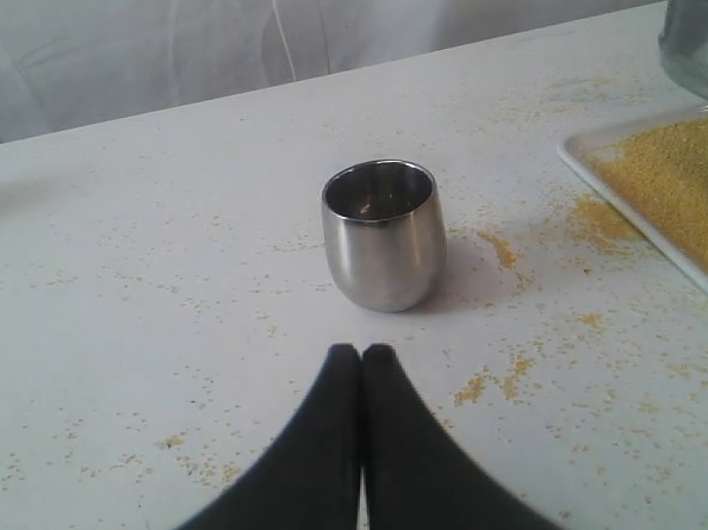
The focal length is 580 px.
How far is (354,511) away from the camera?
70mm

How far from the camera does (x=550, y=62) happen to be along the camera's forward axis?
0.627 metres

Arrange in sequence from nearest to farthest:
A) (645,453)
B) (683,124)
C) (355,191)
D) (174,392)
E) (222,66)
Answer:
(645,453), (174,392), (355,191), (683,124), (222,66)

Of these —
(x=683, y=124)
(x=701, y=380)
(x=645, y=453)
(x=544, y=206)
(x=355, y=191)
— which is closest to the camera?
(x=645, y=453)

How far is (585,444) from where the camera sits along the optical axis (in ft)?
0.896

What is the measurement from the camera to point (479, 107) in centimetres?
56.4

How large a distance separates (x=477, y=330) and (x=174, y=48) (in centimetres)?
54.6

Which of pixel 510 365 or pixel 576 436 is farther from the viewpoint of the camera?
pixel 510 365

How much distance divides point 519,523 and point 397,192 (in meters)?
0.304

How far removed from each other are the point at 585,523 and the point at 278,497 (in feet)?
0.716

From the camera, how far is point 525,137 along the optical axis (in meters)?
0.508

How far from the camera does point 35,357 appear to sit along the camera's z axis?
0.367m

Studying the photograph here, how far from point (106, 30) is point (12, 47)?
0.108 meters

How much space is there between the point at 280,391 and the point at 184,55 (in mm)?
526

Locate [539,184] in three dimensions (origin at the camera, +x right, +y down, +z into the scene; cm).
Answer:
(14.2, -6.2, 44.8)

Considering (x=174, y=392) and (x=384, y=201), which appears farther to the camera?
(x=384, y=201)

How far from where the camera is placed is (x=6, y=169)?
0.593m

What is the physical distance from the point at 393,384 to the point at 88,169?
1.800 feet

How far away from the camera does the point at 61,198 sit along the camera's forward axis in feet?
1.738

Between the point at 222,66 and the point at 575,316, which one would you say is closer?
the point at 575,316

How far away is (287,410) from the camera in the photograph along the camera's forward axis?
309mm

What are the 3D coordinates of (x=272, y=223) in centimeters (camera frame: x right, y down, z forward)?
(-6.3, -3.2, 45.0)

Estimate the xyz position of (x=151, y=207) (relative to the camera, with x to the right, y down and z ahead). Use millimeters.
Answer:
(-171, -48, 494)
